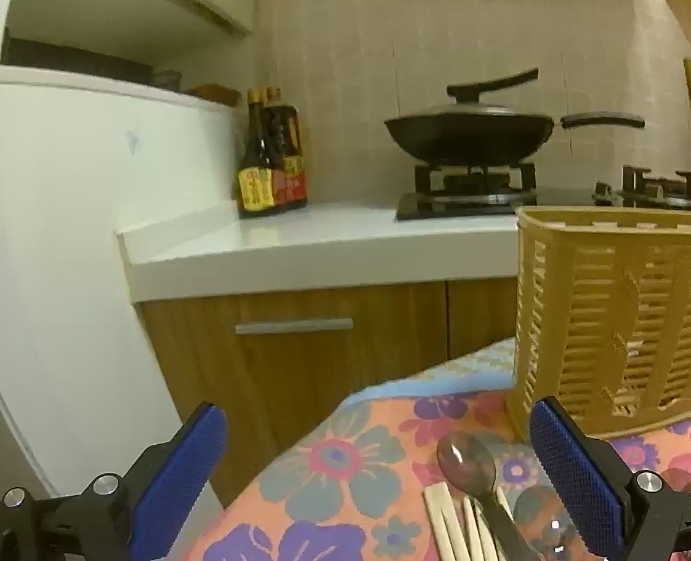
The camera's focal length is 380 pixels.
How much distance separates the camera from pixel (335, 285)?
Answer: 39.9 centimetres
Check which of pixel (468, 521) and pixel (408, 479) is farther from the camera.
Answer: Pixel (408, 479)
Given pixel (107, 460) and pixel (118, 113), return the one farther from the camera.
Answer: Pixel (118, 113)
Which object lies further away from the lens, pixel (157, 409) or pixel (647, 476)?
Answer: Pixel (157, 409)
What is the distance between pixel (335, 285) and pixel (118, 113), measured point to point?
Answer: 38.4 centimetres
